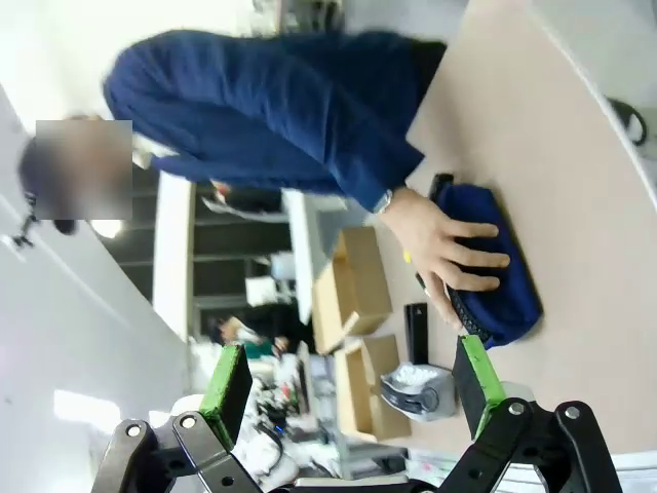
(1) depth check: the spot at (32, 283) vs the spot at (241, 180), which is farther
Answer in a sentence.
Solution: For the spot at (32, 283) versus the spot at (241, 180), the deeper object is the spot at (32, 283).
(2) The spot at (171, 359) is how far from the spot at (578, 378)? Answer in a sentence.
Solution: The distance of the spot at (578, 378) from the spot at (171, 359) is about 5.26 m.
(3) How far would I have to move to get from the spot at (103, 397) to the spot at (70, 455) in a straight line? Answer in a sentence.
Solution: The real-world distance between the spot at (103, 397) and the spot at (70, 455) is approximately 0.76 m.
(4) Estimate how far from the lens the navy pouch located at (508, 297) is. Answer in a sentence.
Solution: The estimated depth of the navy pouch located at (508, 297) from the camera is 0.41 m.
